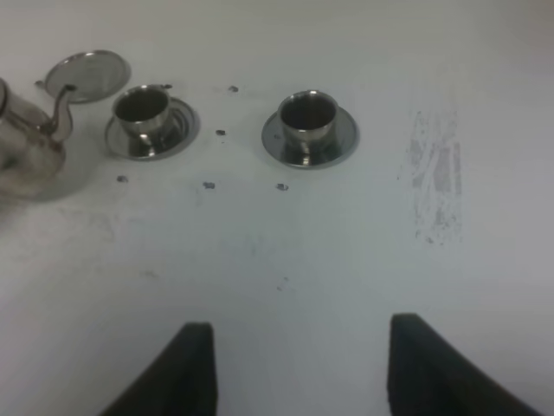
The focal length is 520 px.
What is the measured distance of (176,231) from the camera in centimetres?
46.5

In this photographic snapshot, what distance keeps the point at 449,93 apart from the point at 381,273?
0.243m

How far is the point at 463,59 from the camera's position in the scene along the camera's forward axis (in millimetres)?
591

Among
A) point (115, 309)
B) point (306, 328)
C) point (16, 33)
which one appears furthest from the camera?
point (16, 33)

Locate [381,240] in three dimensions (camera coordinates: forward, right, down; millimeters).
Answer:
(440, 89, 24)

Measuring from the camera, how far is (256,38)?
0.655 metres

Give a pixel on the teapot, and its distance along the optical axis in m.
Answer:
[26,139], 0.438 m

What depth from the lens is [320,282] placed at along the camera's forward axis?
1.373 ft

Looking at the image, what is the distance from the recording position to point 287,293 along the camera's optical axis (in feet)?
1.358

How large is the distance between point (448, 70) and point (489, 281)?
272 mm

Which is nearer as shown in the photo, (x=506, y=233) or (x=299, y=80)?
(x=506, y=233)

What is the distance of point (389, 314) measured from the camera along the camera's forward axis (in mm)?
396

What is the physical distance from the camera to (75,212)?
49.0 centimetres

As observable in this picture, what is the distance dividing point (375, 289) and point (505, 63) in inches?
12.97

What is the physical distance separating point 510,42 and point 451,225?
0.288m

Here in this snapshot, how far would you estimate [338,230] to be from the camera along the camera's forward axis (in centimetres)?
45.1

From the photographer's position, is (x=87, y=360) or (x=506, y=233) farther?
(x=506, y=233)

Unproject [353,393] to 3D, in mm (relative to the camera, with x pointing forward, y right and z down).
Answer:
(359, 54, 124)
